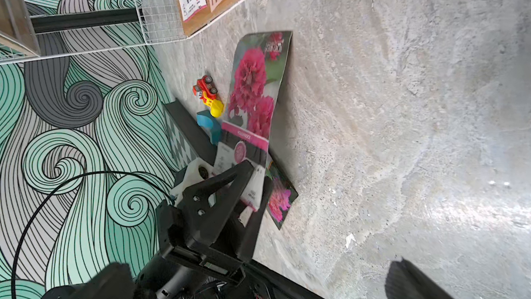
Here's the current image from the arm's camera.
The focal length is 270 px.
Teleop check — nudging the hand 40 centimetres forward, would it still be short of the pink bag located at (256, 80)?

Nope

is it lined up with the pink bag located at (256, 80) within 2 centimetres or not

Yep

